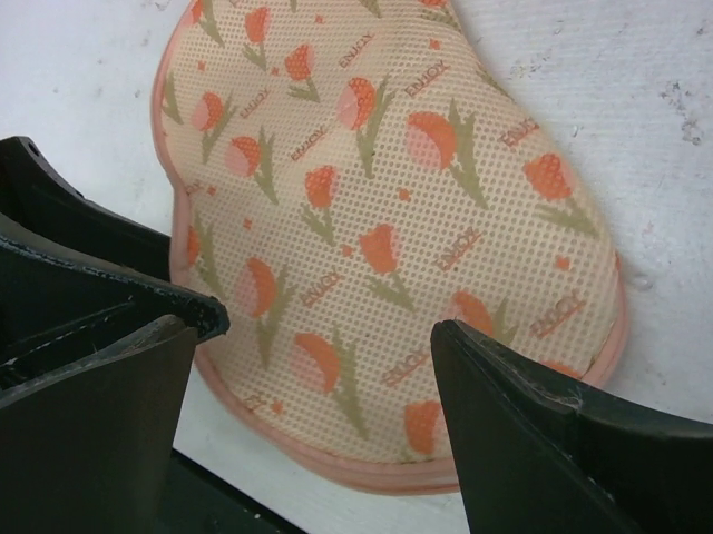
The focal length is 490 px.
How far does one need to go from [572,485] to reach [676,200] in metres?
0.169

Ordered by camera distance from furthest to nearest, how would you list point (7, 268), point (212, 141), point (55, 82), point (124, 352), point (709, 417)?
point (55, 82)
point (212, 141)
point (709, 417)
point (7, 268)
point (124, 352)

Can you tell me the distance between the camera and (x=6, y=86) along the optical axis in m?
0.501

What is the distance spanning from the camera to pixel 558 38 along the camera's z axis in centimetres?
23.1

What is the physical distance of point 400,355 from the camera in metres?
0.211

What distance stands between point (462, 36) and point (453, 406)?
6.96 inches

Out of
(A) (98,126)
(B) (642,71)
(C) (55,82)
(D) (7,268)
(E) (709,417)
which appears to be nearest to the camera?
(D) (7,268)

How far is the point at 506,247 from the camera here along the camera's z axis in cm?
19.7

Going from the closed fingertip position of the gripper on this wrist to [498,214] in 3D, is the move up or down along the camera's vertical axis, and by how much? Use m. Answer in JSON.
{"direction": "up", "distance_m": 0.039}

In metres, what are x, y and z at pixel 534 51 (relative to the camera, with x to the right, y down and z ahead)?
(0.084, -0.102, 0.235)

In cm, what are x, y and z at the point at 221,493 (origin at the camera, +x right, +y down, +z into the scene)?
(-7.9, 13.3, 27.7)

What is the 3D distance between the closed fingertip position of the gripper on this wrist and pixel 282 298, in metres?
0.085

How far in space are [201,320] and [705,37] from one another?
231 millimetres

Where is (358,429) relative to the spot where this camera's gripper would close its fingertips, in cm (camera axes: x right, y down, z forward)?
(1.5, 5.1, 5.6)

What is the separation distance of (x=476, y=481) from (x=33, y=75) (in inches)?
22.32

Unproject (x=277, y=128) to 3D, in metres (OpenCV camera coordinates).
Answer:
(-0.043, -0.075, 0.259)

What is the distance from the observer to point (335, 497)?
0.244 meters

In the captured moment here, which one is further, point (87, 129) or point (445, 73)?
point (87, 129)

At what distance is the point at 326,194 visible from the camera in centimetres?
23.3

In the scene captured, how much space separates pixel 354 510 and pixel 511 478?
16.9 centimetres

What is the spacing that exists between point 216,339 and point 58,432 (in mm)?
161

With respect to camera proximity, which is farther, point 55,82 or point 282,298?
point 55,82

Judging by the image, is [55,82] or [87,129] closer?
[87,129]

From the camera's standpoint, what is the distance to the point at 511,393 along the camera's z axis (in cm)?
9.2

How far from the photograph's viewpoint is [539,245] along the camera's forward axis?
0.191 m

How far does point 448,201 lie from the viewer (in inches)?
8.20

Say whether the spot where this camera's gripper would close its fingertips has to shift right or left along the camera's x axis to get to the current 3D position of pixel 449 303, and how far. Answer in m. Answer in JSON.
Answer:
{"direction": "right", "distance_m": 0.053}
